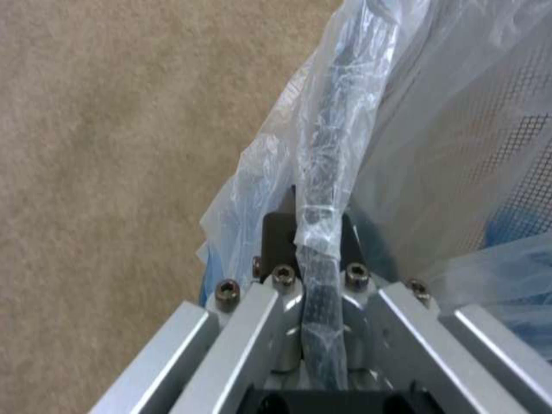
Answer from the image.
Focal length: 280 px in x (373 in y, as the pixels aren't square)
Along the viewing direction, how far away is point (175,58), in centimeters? 41.7 cm or so.
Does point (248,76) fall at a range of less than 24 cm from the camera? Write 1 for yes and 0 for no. 0
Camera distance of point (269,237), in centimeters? It's about 11.5 cm away.
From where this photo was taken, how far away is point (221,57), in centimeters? 43.2 cm or so.
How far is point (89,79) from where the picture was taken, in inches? Around 15.1 in.
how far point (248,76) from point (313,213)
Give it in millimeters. Around 368 mm, point to point.
